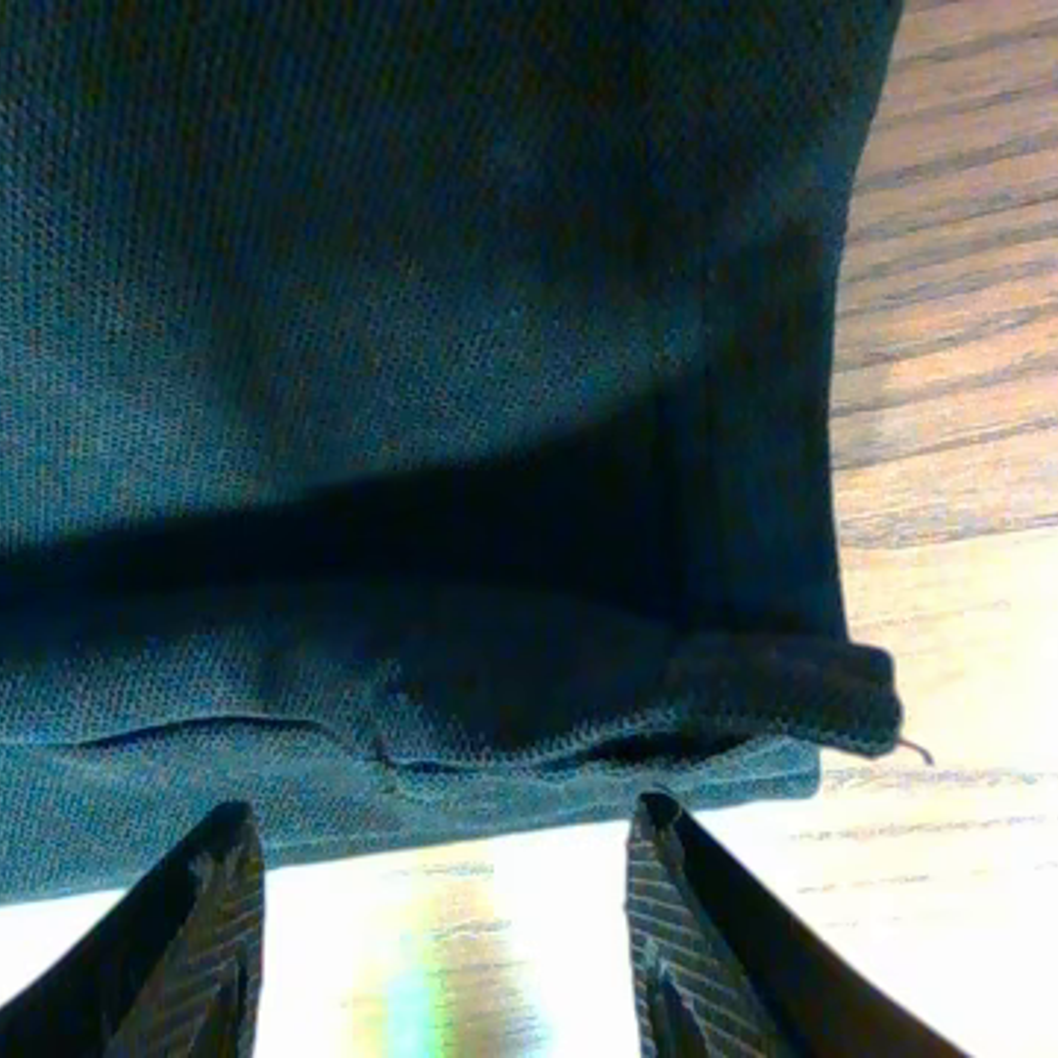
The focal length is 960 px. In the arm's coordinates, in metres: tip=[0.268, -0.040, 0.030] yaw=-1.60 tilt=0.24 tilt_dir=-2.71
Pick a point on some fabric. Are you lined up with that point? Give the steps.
Fabric: at (168, 377)
Where the gripper would land: (411, 646)
Error right in the picture: about -0.026 m
Error up in the picture: about 0.032 m
Picture right, in the arm's axes = (cos(yaw), sin(yaw)) = (cos(-1.60), sin(-1.60)) = (-0.029, -1.000)
Picture up, in the arm's axes = (-sin(yaw), cos(yaw)) = (1.000, -0.029)
Move = error right * picture right + error up * picture up = -0.026 * (-0.029, -1.000) + 0.032 * (1.000, -0.029) = (0.033, 0.025) m
New position = tip + move = (0.268, -0.040) + (0.033, 0.025) = (0.301, -0.015) m
Distance to move = sqrt(0.033^2 + 0.025^2) = 0.041 m
Lined up (within 0.02 m)? 0.041 >= 0.02, so no
